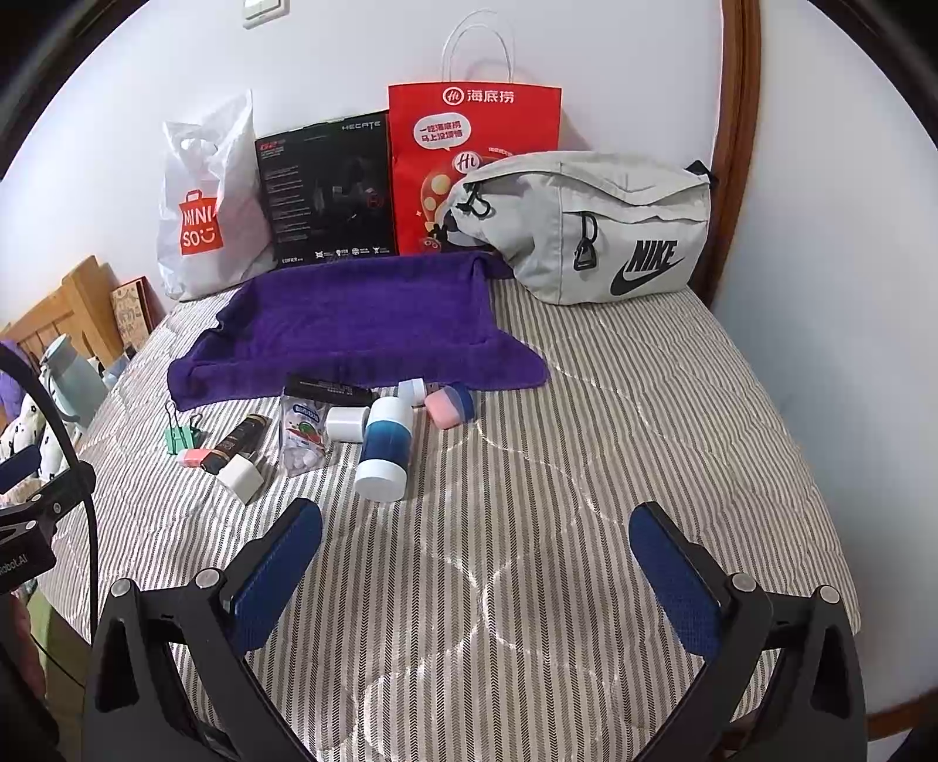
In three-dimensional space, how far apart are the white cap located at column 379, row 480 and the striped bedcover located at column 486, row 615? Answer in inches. Approx. 4.4 inches.
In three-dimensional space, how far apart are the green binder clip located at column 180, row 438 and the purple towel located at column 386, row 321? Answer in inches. Approx. 10.3 inches.
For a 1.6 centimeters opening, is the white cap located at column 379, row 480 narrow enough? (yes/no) No.
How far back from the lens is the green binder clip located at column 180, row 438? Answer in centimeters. Approx. 26.4 centimeters.
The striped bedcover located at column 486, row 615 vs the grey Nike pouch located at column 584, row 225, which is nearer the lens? The striped bedcover.
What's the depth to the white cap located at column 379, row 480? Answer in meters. Approx. 0.230 meters.
